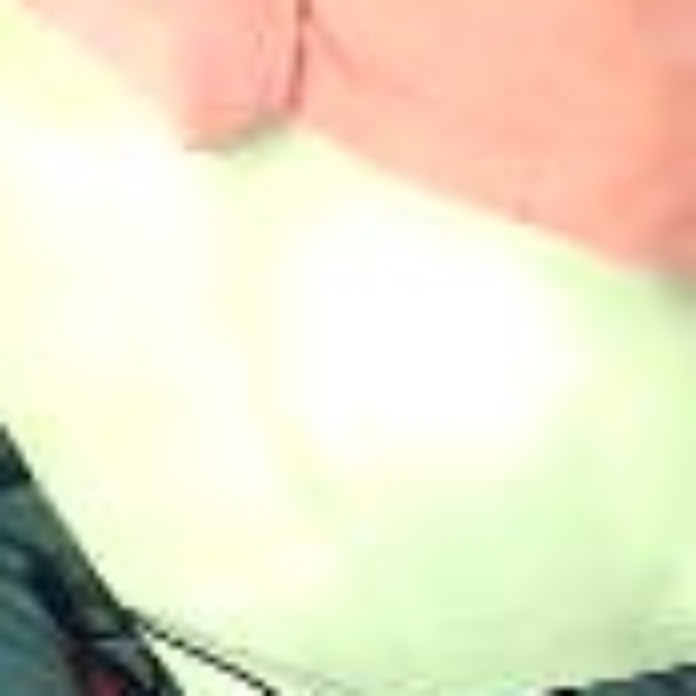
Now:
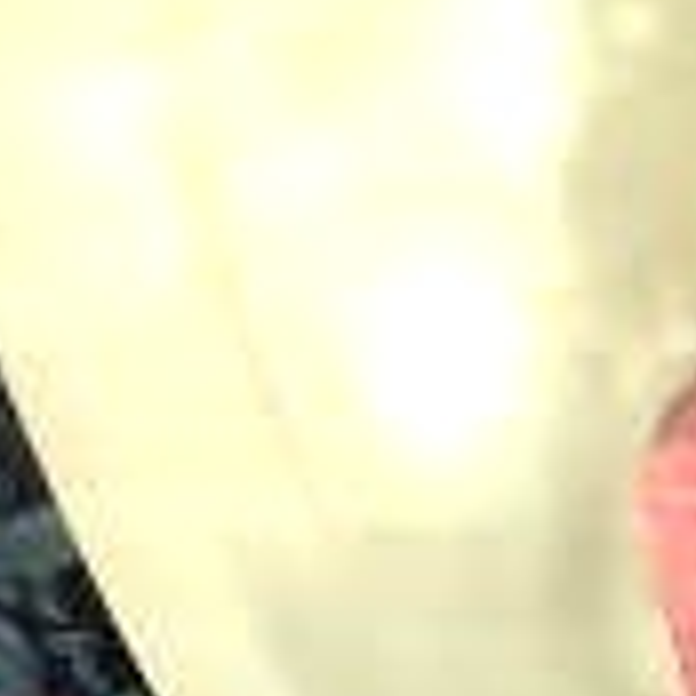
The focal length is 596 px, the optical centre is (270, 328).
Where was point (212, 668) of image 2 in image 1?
[28, 356]
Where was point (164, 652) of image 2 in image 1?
[0, 367]
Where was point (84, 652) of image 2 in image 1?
[132, 651]
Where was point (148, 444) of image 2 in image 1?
out of view
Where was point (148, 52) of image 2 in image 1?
out of view
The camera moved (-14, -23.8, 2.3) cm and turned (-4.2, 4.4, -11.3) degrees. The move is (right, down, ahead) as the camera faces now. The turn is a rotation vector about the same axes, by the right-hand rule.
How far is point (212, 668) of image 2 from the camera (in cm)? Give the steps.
Match in image 1: (28, 356)
Lens distortion: too large to triangulate
Depth by eye ≈ 31.8 cm
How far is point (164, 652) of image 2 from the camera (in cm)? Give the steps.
Match in image 1: (0, 367)
Lens distortion: too large to triangulate
Depth by eye ≈ 33.6 cm
